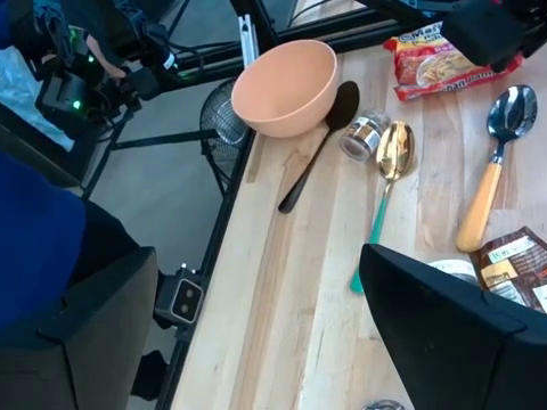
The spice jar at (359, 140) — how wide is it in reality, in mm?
38 millimetres
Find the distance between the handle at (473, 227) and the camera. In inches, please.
13.6 inches
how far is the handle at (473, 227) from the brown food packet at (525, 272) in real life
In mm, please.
65 millimetres
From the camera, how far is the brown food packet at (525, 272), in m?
0.290 metres
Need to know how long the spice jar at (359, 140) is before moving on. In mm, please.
62 millimetres
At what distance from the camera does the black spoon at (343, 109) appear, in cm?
49.5 centimetres
